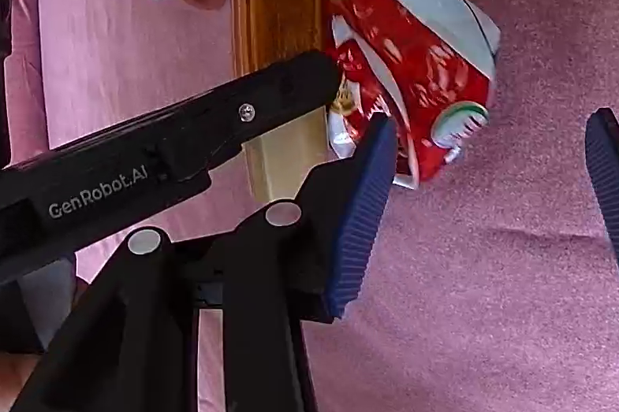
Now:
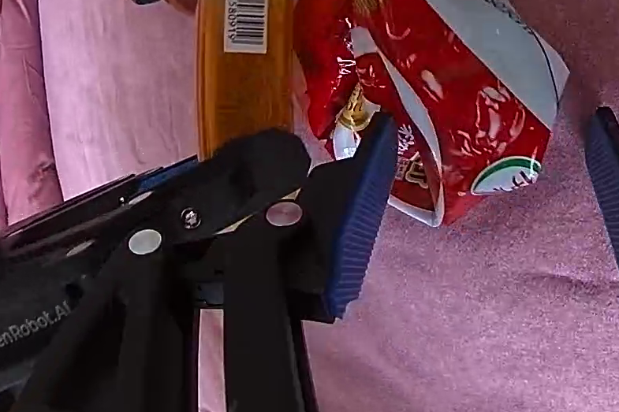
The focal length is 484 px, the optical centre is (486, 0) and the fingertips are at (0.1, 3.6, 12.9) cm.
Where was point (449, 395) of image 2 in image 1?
[424, 356]
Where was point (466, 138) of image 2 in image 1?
[423, 91]
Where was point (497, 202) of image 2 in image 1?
[463, 164]
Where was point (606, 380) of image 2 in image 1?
[561, 331]
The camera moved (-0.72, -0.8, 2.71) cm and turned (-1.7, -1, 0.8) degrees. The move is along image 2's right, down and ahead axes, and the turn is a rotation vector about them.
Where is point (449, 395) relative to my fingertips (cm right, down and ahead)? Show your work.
In image 1: (424, 356)
Lens distortion: too large to triangulate
Estimated depth ~ 14.0 cm
Right of the camera ~ -1.5 cm
Down from the camera ~ 15.3 cm
Offset = (right, down, depth) - fingertips = (-1.5, 15.3, 14.0) - (0.1, 3.6, 12.9) = (-1.6, 11.7, 1.1) cm
Is that point where the fingertips would close? no
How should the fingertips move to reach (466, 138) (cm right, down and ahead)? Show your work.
In image 1: (423, 91)
Lens distortion: small
Corrected for the turn = (423, 91) rotated by (1.7, 1, -0.8) degrees = (433, 77)
Parallax in y = 77 - 138 = -61 px
Pixels from centre = 77 - 0 = 77 px
Depth = (focal length * move down - pixels from centre * move ahead) / parallax = (484 * (-0.8) - 77 * 2.71) / (-61) = (-387.2 - 208.67) / (-61) = -595.87 / (-61) = 9.8 cm
Right of the camera = (x - centre x) * depth / focal length = (466 - 486) * 9.8 / 484 = -0.4 cm
Down from the camera = (y - centre y) * depth / focal length = (138 - 0) * 9.8 / 484 = 2.8 cm
Offset = (right, down, depth) - fingertips = (-0.4, 2.8, 9.8) - (0.1, 3.6, 12.9) = (-0.5, -0.8, -3.1) cm
Is that point where the fingertips would close? maybe
